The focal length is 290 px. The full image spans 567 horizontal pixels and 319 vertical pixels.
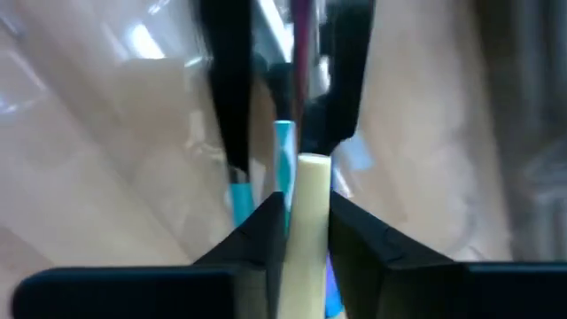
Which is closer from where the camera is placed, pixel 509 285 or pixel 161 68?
pixel 509 285

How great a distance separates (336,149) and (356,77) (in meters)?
0.03

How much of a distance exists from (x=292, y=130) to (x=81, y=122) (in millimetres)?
81

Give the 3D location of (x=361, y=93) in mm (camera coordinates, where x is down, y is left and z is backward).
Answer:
(-25, -32, -114)

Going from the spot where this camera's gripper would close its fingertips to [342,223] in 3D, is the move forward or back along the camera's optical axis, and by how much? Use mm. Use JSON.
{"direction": "back", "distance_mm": 27}

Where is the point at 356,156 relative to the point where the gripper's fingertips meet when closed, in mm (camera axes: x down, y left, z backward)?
(-19, -22, -16)

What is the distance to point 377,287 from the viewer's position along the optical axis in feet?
0.20

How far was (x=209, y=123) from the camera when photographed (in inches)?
4.59

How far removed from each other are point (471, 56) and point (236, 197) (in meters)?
0.11

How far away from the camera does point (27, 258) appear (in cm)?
13.3

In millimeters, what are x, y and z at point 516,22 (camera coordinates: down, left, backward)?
(-50, -88, -107)

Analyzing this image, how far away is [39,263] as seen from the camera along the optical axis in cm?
13.5

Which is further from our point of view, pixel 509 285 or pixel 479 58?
pixel 479 58

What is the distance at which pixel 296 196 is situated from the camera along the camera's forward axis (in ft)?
0.30

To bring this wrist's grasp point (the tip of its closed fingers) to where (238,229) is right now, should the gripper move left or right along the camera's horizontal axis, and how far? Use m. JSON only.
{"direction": "left", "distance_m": 0.022}

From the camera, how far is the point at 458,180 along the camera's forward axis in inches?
5.63

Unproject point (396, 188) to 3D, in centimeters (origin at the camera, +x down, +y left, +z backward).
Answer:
(1.5, -5.4, -13.6)

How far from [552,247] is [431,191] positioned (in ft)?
0.24

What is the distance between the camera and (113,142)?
0.377 ft

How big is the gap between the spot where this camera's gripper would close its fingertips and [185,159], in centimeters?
5.6

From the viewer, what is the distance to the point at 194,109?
11.3 cm

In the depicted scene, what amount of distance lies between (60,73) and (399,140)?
5.29 inches

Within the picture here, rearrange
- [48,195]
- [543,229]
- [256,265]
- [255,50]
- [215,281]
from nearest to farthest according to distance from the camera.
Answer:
[215,281] < [256,265] < [255,50] < [48,195] < [543,229]

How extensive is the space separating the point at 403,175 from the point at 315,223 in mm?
66

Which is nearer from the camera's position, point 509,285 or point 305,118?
point 509,285

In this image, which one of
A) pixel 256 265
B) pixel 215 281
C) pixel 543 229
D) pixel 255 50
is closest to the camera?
pixel 215 281

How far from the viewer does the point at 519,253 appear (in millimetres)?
164
